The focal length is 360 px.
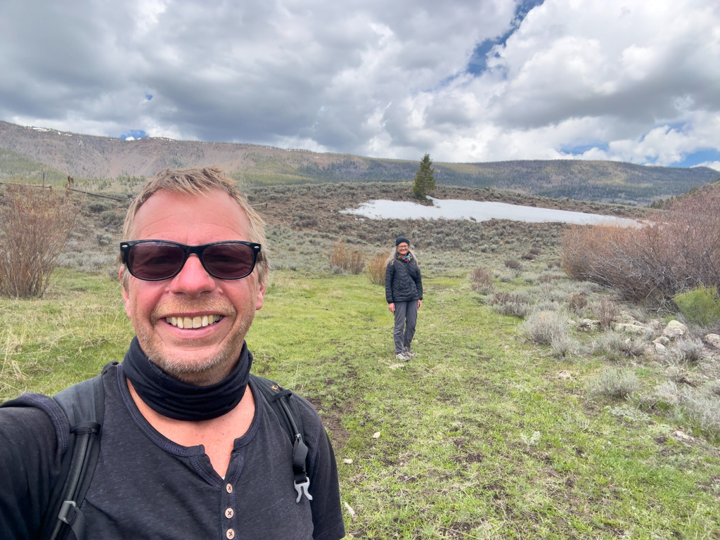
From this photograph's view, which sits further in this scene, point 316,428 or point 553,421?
point 553,421

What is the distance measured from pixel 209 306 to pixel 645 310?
994 cm

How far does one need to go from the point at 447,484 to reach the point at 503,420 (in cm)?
136

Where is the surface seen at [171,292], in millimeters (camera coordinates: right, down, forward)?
(-566, 66, 1082)

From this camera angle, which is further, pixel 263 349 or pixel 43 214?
pixel 43 214

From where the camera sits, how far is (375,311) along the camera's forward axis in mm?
9273

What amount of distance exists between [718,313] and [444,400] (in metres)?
5.73

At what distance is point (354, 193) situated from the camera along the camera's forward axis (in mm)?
40719

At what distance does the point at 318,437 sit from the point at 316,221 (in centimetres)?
2740

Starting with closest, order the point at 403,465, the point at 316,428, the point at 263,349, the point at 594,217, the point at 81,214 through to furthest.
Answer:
the point at 316,428
the point at 403,465
the point at 263,349
the point at 81,214
the point at 594,217

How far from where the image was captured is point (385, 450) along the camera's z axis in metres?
3.48

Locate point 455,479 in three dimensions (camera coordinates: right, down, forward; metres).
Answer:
(0.79, 1.75, 3.00)

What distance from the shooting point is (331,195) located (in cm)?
3897

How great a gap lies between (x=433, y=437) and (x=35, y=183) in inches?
380

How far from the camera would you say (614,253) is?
9852 mm

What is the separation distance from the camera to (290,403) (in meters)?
1.28

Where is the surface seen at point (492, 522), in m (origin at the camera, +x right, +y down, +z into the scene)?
(0.94, 1.79, 2.57)

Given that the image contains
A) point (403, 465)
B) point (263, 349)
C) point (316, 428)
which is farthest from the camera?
point (263, 349)

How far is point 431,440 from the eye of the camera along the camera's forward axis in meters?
3.61

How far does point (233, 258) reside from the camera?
119cm

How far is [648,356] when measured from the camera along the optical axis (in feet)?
18.0

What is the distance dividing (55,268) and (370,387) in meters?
10.3

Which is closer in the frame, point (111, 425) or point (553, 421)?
point (111, 425)
